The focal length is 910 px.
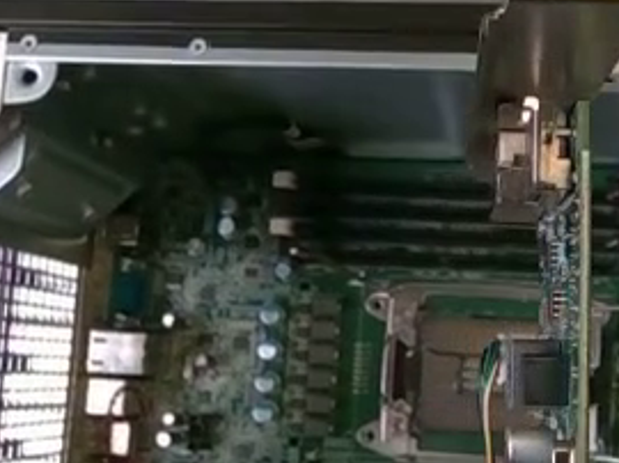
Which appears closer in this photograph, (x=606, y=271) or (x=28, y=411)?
(x=28, y=411)

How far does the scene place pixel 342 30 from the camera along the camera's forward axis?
0.249 meters

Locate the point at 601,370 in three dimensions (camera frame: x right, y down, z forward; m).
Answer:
(0.121, 0.058, 0.362)

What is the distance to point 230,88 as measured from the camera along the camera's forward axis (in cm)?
29.0

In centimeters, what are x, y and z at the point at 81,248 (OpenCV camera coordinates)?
(-9.1, 0.7, 38.1)

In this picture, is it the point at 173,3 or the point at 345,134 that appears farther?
the point at 345,134

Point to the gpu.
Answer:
(578, 273)

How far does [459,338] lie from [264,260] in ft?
0.301

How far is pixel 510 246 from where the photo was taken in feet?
1.235

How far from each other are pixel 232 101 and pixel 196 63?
0.214 feet

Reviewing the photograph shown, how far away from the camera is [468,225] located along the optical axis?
1.253ft

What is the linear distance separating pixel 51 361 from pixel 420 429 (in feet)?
0.488

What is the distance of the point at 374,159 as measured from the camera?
1.298 feet

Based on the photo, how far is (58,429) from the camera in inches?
14.40

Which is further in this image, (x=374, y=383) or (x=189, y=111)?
(x=374, y=383)

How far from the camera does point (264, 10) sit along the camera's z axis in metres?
0.255

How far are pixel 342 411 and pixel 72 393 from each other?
109 mm

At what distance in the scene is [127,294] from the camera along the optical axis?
1.330 ft
